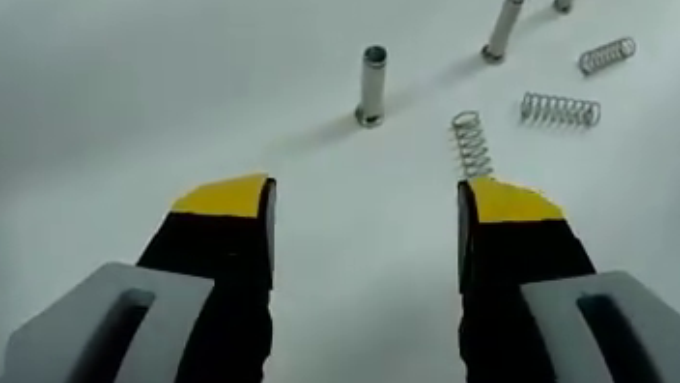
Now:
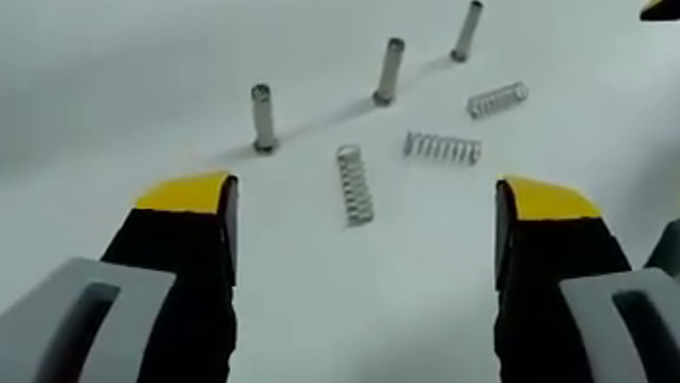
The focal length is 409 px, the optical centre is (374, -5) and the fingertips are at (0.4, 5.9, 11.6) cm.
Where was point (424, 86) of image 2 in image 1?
[531, 40]
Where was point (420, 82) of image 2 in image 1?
[527, 36]
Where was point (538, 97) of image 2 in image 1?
[643, 53]
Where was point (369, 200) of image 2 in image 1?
[490, 172]
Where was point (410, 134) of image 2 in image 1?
[528, 95]
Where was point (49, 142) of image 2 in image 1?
[103, 126]
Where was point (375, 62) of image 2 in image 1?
[483, 15]
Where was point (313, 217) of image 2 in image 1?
[427, 191]
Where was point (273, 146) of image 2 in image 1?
[379, 115]
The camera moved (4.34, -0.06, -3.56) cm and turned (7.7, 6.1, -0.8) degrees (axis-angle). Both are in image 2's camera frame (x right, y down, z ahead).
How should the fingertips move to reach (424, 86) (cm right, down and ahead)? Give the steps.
Match in image 1: (531, 40)
Lens distortion: too large to triangulate
Depth ≈ 32.1 cm
Right of the camera ≈ 4.0 cm
Down from the camera ≈ 7.3 cm
Offset = (right, down, depth) - fingertips = (4.0, 7.3, 32.1) - (0.4, 5.9, 11.6) = (3.6, 1.4, 20.5) cm
Between the fingers? no
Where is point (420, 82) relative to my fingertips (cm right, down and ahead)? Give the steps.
Match in image 1: (527, 36)
Lens distortion: too large to triangulate
Depth ≈ 32.5 cm
Right of the camera = (x - centre x) * depth / focal length = (420 - 374) * 32.5 / 409 = 3.7 cm
Down from the camera = (y - centre y) * depth / focal length = (82 - (-5)) * 32.5 / 409 = 6.9 cm
Offset = (right, down, depth) - fingertips = (3.7, 6.9, 32.5) - (0.4, 5.9, 11.6) = (3.3, 1.0, 20.9) cm
Between the fingers? no
